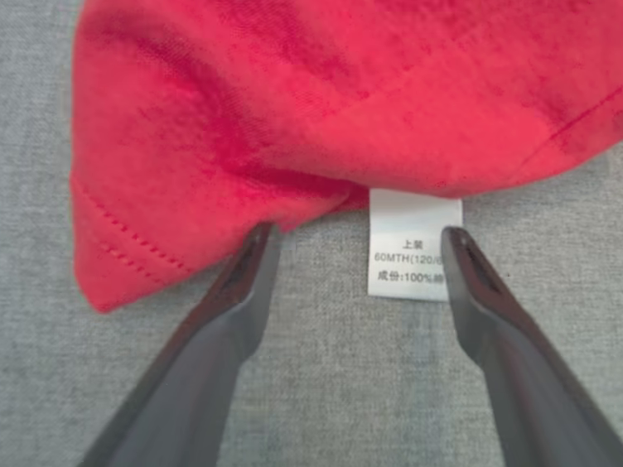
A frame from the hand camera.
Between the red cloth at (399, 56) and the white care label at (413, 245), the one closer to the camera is the red cloth.
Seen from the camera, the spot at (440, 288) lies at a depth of 0.109 metres.
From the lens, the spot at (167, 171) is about 0.097 metres away.
